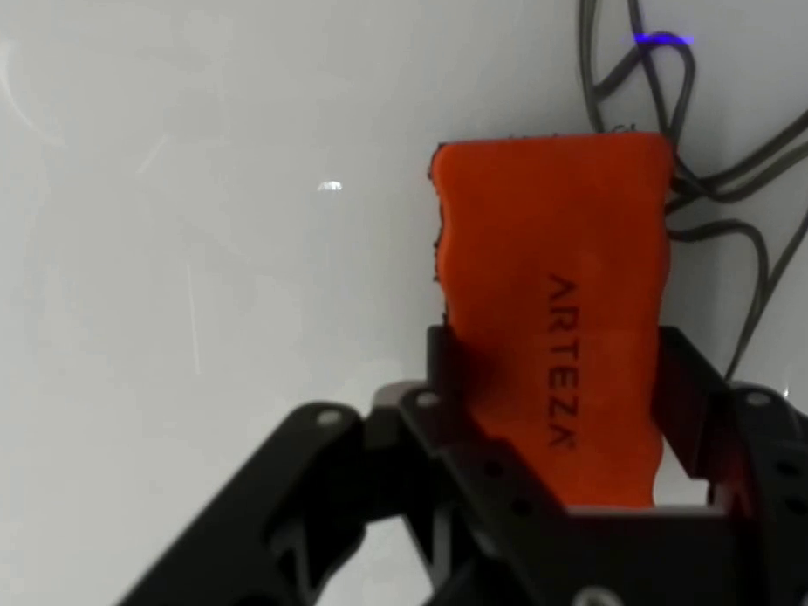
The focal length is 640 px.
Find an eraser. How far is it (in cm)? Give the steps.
Position in the image: (555, 240)
Opposite edges: (448, 320), (657, 320)
Span in pixels = 657 - 448 = 209 px
Actual span ≈ 5.0 cm
Depth = focal length * actual span / span in pixels = 640 * 5.0 / 209 = 15.3 cm
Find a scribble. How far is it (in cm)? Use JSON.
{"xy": [764, 279], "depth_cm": 19.0}
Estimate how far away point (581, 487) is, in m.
0.16
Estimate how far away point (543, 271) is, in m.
0.15
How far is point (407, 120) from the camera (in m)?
0.17
